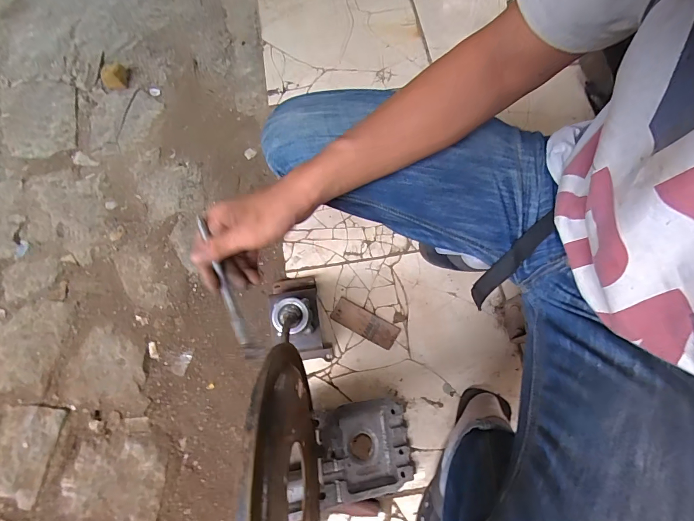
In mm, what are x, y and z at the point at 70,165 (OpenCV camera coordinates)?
(-597, -206, 768)

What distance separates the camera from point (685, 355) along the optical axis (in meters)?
0.264

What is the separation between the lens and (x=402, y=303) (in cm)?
68.3

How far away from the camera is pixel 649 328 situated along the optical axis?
0.281 meters

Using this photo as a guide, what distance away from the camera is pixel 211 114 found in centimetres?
82.3

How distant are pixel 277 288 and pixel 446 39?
29.77 inches

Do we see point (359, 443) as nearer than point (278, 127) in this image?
No

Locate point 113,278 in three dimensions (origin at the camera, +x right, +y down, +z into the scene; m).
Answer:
(-0.451, 0.036, 0.689)

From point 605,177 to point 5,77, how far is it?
118.2 centimetres

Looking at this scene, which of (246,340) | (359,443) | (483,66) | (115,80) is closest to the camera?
(483,66)

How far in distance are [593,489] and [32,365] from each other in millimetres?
811

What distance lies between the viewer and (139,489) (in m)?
0.574

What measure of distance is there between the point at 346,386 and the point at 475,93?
0.500m

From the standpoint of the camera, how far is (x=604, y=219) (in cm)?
28.4

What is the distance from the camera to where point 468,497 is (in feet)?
1.172

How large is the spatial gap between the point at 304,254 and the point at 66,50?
0.756 metres

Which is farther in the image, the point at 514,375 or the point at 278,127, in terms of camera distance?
the point at 514,375

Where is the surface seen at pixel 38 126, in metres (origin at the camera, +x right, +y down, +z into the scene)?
(-0.686, -0.298, 0.791)

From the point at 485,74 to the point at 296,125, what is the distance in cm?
20.5

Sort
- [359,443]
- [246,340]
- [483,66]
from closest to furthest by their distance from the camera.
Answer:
[483,66] < [246,340] < [359,443]

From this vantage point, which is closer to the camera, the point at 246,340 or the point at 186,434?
the point at 246,340

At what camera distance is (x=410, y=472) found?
566mm

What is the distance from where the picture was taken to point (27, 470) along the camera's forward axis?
579 mm
